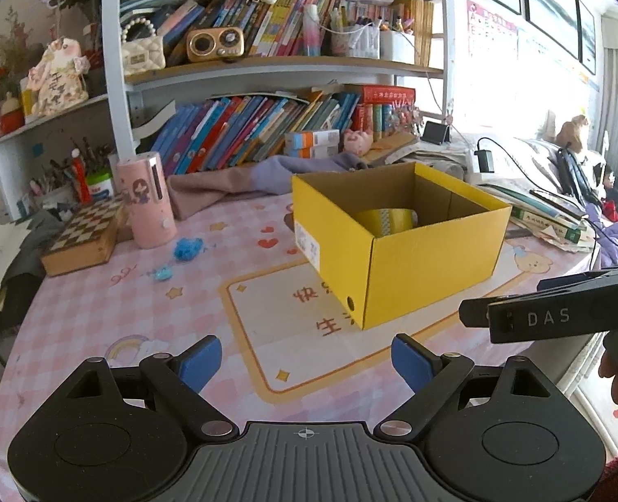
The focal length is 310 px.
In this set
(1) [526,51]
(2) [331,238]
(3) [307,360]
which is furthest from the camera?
(1) [526,51]

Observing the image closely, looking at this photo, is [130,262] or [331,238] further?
[130,262]

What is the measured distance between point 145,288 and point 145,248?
0.132 meters

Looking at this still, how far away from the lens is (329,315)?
14.17 inches

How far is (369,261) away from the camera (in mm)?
287

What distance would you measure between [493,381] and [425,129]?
0.953m

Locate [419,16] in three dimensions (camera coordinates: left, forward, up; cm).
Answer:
(-35.6, 72.7, 76.5)

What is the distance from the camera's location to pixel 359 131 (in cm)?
88.6

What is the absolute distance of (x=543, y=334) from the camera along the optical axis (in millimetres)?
104

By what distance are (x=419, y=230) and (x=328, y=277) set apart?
150 millimetres

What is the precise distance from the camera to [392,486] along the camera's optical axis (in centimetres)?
4.1

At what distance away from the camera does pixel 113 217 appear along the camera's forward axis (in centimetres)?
54.0

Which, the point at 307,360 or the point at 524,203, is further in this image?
the point at 524,203

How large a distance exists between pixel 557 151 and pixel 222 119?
193.0 cm

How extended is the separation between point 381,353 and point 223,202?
1.699 ft

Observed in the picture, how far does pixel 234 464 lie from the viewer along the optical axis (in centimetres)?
4.7

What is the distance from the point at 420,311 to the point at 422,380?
27.7 centimetres

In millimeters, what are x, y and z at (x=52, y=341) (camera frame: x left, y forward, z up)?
(363, 303, -123)

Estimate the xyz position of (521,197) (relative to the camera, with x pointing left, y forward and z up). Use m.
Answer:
(-0.488, 0.573, 0.128)

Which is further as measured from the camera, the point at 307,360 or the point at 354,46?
the point at 354,46

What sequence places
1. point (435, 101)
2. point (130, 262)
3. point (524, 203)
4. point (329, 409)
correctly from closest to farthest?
point (329, 409)
point (130, 262)
point (524, 203)
point (435, 101)

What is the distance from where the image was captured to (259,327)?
34.4 cm

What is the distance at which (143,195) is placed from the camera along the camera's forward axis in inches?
18.23
